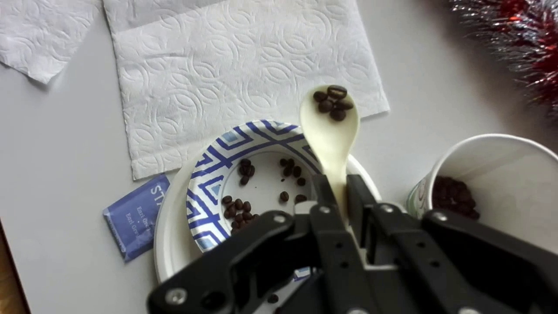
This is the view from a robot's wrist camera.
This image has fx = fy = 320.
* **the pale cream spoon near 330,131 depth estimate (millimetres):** 186
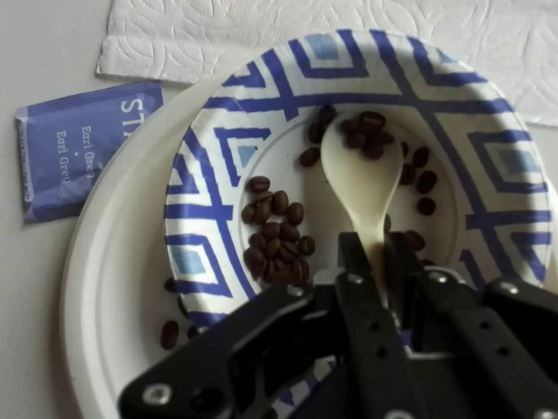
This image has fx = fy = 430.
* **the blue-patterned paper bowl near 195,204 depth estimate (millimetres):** 178
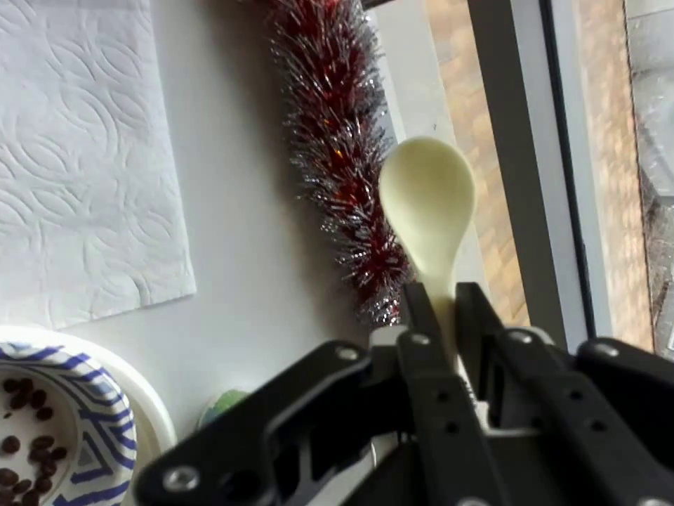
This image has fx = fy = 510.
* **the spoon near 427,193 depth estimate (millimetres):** 188
